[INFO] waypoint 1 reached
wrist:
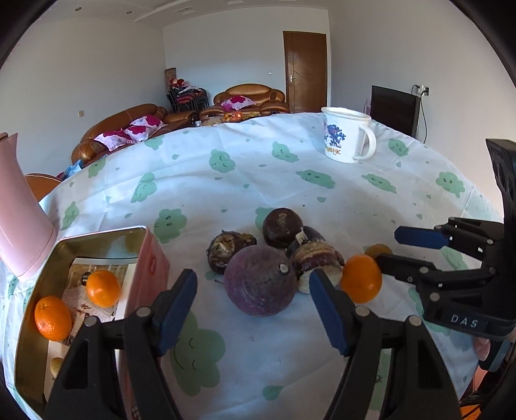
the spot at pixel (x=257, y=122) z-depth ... 382 mm
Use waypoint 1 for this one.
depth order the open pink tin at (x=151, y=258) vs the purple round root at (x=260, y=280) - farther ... the open pink tin
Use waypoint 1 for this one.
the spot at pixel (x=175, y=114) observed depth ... 2886 mm
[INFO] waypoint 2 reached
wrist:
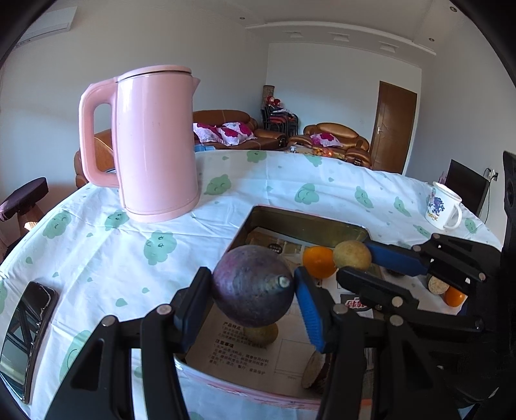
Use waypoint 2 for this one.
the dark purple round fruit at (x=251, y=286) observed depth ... 95 mm
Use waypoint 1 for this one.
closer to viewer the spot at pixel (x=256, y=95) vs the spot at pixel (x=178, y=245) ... the spot at pixel (x=178, y=245)
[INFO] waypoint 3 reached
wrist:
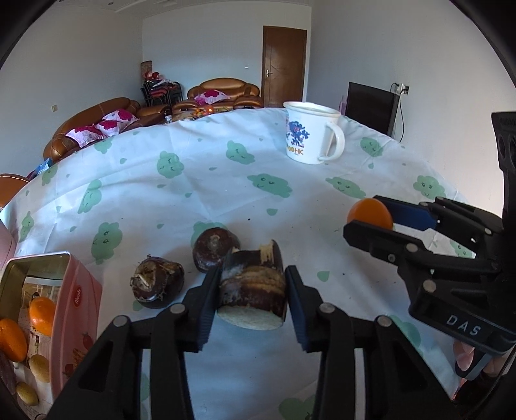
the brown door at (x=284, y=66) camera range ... 3079 mm
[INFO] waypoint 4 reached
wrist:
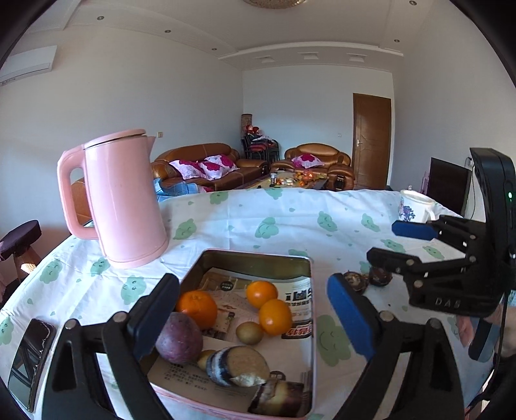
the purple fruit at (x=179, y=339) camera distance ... 134 mm
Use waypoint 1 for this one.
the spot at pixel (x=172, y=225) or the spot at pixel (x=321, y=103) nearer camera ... the spot at pixel (x=172, y=225)
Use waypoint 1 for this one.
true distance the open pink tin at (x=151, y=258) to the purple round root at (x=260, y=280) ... 92 mm
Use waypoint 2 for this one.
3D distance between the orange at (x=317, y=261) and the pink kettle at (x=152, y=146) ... 257 mm
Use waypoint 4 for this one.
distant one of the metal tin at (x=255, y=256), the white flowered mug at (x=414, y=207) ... the white flowered mug
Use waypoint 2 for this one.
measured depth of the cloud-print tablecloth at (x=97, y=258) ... 193 mm
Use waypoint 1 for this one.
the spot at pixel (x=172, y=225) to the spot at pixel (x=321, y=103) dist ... 4422 mm
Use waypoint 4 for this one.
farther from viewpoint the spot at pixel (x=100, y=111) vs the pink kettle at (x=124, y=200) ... the spot at pixel (x=100, y=111)
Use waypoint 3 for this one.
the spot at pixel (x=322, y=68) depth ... 2489 mm
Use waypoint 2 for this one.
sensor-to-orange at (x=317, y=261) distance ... 190 mm
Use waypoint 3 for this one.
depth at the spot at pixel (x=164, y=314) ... 71 mm
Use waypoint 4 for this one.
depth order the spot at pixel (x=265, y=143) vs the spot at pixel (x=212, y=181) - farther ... the spot at pixel (x=265, y=143)
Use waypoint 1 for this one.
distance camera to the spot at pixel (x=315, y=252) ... 138 mm
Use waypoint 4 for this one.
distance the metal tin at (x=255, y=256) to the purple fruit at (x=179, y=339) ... 153 mm
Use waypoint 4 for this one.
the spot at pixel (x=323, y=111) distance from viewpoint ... 3611 mm
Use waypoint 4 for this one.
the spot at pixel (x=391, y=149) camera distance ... 3280 mm
